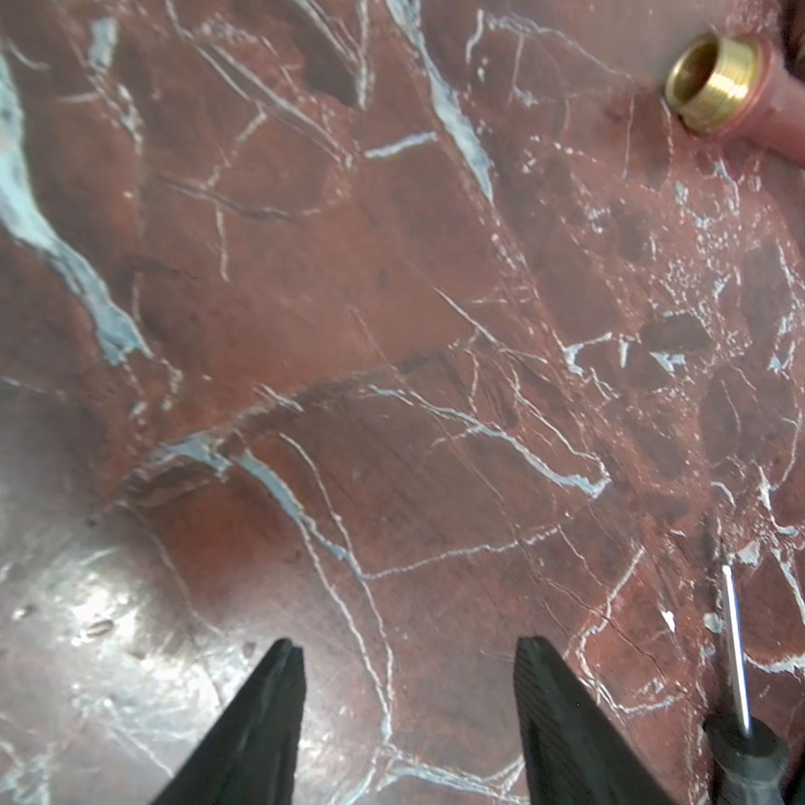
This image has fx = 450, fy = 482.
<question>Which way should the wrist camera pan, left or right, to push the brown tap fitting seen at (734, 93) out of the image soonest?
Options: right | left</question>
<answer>left</answer>
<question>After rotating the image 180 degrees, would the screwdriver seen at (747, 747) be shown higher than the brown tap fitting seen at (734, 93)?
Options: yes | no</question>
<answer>yes</answer>
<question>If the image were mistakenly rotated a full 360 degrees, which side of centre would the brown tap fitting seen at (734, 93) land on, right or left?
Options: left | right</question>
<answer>right</answer>
